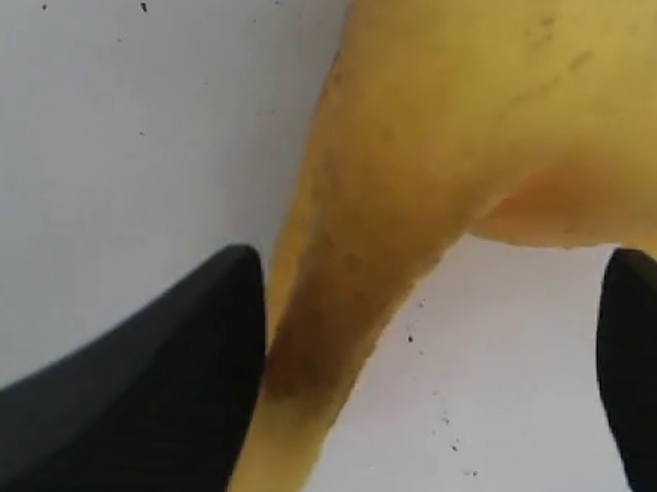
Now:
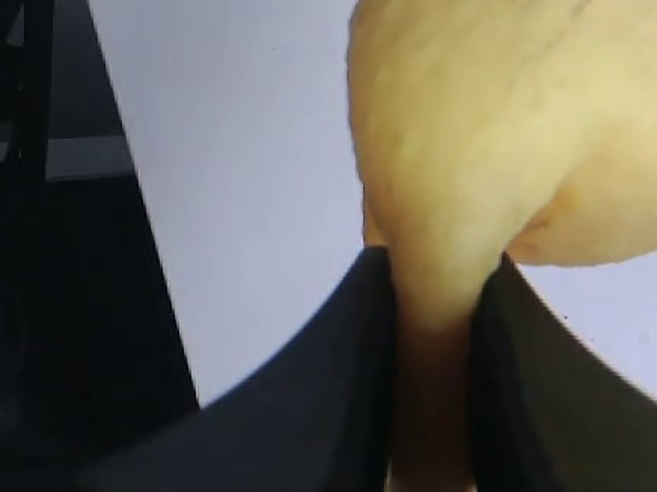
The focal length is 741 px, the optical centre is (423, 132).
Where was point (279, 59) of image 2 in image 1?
[154, 147]
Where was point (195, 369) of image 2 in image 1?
out of view
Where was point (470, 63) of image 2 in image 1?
moved
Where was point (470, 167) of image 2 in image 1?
moved
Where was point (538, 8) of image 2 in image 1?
moved
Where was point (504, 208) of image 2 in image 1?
moved
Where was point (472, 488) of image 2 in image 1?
moved
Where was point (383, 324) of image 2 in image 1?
on the gripper
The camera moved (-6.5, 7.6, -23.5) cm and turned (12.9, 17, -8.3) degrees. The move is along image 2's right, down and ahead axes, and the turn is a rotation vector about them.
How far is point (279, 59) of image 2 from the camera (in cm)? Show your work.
In image 1: (154, 147)
Lens distortion: small
With the camera's turn undone = (154, 147) rotated by (-12.9, -17, 8.3) degrees = (-160, 270)
Shift in x = -160 − 279 = -439 px
Pixels from centre = -160 − 423 = -583 px
Depth = (focal length × move right − pixels from centre × move ahead) / shift = (741 × (-6.5) − (-583) × (-23.5)) / (-439) = (-4816.5 − 13700.5) / (-439) = -18517 / (-439) = 42.2 cm
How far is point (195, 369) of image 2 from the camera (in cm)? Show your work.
In image 1: out of view, so can't triangulate
Estimated depth ≈ 38.6 cm
